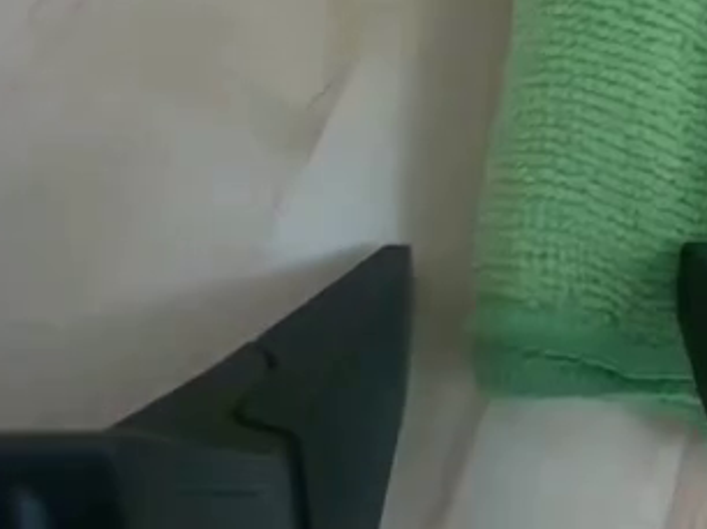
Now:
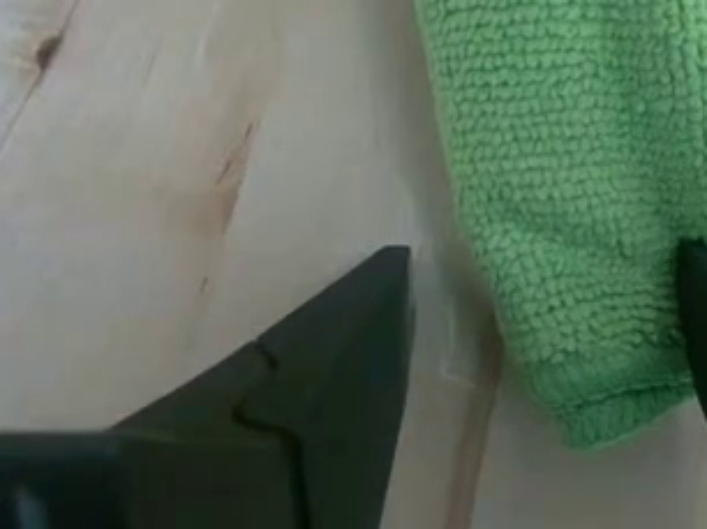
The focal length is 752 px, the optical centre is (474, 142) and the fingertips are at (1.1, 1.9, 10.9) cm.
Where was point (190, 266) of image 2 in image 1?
[266, 176]
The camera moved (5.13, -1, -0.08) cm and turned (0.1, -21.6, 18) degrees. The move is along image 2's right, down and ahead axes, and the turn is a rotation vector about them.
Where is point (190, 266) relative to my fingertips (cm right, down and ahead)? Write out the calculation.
In image 1: (266, 176)
Lens distortion: small
With the camera's turn undone = (266, 176) rotated by (-0.1, 21.6, -18) degrees = (571, 193)
Parallax in x = 571 - 190 = 381 px
Pixels from centre = 571 - 474 = 97 px
Depth = (focal length · move right - pixels from centre · move ahead) / parallax = (752 · 5.13 - 97 · (-0.08)) / 381 = (3857.76 - (-7.76)) / 381 = 3865.52 / 381 = 10.1 cm
Right of the camera = (x - centre x) · depth / focal length = (190 - 474) · 10.1 / 752 = -3.8 cm
Down from the camera = (y - centre y) · depth / focal length = (266 - 142) · 10.1 / 752 = 1.7 cm
From the fingertips = (right, down, depth) - fingertips = (-3.8, 1.7, 10.1) - (1.1, 1.9, 10.9) = (-4.9, -0.2, -0.8) cm
Would closing now pinch that exact spot? maybe
